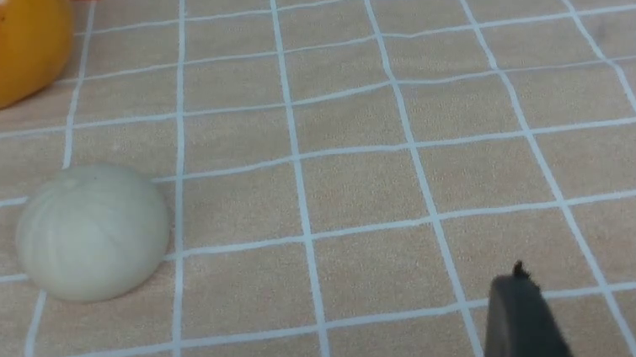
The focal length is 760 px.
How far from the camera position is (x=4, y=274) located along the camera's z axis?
0.280m

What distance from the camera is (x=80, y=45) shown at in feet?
1.257

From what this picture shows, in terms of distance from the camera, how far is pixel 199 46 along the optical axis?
0.376 meters

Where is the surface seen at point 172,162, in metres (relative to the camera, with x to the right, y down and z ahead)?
(-0.061, -0.007, 0.317)

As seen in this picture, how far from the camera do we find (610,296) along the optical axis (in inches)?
10.17

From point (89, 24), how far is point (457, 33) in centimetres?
19.0

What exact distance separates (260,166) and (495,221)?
0.095 meters

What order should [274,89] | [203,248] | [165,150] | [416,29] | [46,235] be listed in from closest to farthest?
[46,235] → [203,248] → [165,150] → [274,89] → [416,29]

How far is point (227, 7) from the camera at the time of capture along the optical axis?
0.399m

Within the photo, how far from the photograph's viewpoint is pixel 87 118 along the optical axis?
1.117 feet

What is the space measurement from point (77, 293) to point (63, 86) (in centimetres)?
13.7

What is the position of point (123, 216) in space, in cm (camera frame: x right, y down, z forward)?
(-6.6, 1.3, 25.8)

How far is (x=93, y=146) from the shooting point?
32.7 cm

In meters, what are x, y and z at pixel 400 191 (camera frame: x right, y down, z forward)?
(0.032, 0.005, 0.297)

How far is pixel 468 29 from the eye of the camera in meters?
0.371

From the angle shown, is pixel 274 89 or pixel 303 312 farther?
pixel 274 89

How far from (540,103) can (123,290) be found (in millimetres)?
188

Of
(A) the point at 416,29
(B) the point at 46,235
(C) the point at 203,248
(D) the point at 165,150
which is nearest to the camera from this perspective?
(B) the point at 46,235

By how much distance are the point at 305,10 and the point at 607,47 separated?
0.147 meters

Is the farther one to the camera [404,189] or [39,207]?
[404,189]

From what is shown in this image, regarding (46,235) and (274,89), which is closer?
(46,235)

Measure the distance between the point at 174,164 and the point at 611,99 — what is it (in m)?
0.186

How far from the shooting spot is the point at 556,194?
0.956ft
